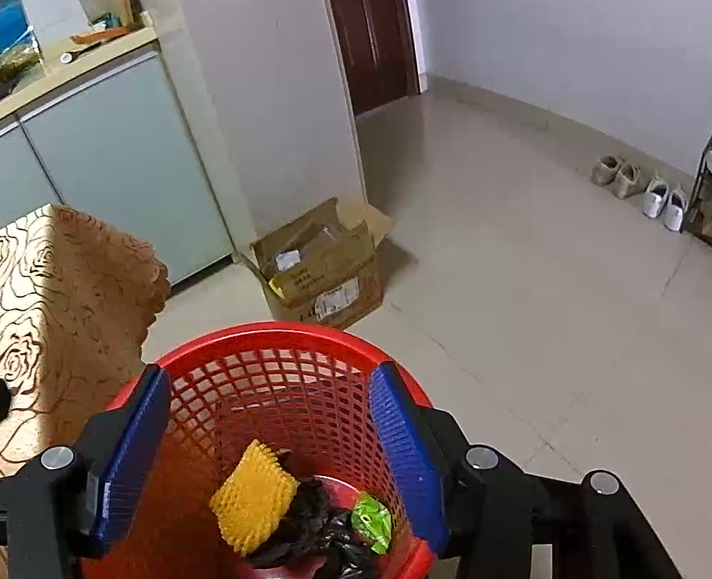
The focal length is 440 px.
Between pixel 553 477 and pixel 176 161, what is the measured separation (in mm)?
1174

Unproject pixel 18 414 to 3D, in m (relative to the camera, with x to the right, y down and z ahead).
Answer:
(-0.226, 0.092, 0.228)

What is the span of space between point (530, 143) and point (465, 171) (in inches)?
15.00

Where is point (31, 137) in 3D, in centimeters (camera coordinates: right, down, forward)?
(-74.1, -35.4, 77.0)

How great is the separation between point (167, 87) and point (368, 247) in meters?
0.64

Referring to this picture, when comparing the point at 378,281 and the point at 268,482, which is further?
the point at 378,281

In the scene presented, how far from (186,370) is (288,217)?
822 millimetres

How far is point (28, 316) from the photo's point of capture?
299 mm

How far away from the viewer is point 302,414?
31.8 cm

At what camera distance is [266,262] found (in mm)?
1051

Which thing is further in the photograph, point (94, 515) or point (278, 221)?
point (278, 221)

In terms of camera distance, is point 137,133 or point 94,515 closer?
point 94,515

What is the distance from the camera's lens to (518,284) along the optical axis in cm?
116.5

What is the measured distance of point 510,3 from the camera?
149.4 centimetres

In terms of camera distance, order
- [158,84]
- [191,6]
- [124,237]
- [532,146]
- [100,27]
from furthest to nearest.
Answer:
[532,146] > [100,27] > [158,84] > [191,6] > [124,237]

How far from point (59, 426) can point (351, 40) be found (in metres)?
2.02

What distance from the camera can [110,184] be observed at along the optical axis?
3.164ft

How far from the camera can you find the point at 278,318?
108.5 centimetres

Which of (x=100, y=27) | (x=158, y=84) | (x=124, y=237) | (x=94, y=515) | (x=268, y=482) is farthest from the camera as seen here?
(x=100, y=27)

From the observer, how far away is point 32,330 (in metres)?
0.29

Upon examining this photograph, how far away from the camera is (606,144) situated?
4.998 feet

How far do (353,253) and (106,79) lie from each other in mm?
724

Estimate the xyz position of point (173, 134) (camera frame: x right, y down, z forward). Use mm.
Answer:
(-458, -400, 1005)
